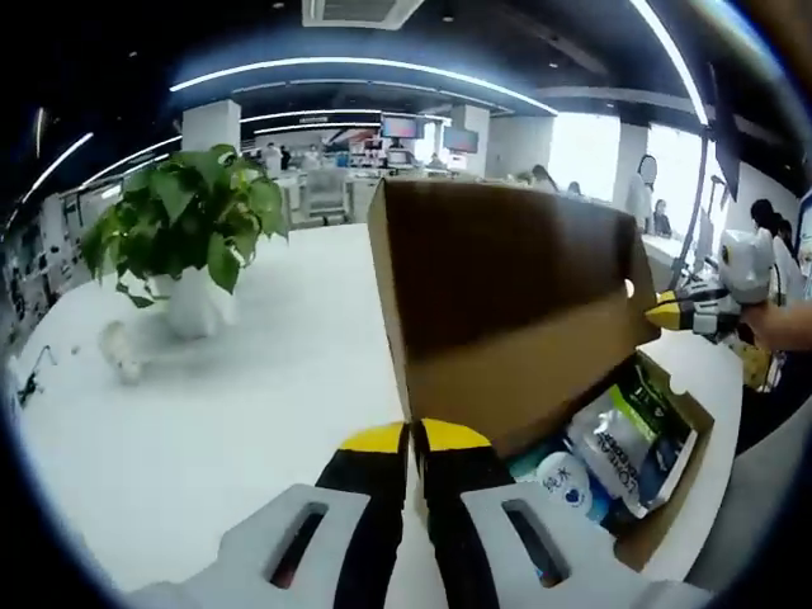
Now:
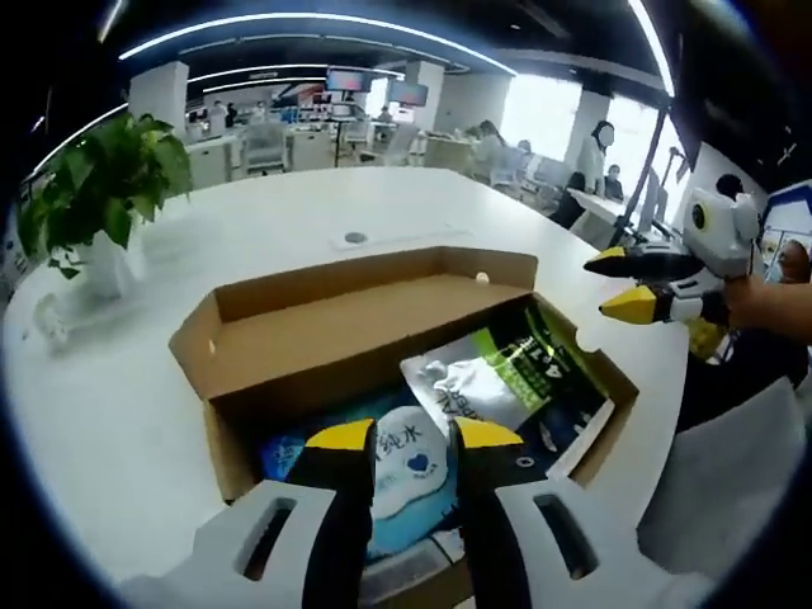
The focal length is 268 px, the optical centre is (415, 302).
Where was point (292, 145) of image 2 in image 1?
[352, 191]
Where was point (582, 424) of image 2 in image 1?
[679, 450]
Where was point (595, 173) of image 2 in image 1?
[644, 211]
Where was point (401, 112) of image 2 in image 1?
[454, 159]
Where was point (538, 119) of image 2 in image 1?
[584, 159]
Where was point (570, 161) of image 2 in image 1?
[619, 201]
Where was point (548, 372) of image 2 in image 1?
[656, 413]
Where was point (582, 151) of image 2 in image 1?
[630, 191]
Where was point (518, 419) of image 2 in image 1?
[644, 450]
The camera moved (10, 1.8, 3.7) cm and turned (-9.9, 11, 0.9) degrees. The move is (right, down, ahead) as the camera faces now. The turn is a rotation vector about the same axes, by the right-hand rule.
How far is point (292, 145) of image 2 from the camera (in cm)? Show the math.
Same point in image 1: (352, 191)
Lens distortion: too large to triangulate
Depth ≈ 228.2 cm
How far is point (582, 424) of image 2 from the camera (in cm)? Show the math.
Same point in image 1: (679, 450)
Lens distortion: too large to triangulate
Depth ≈ 16.5 cm
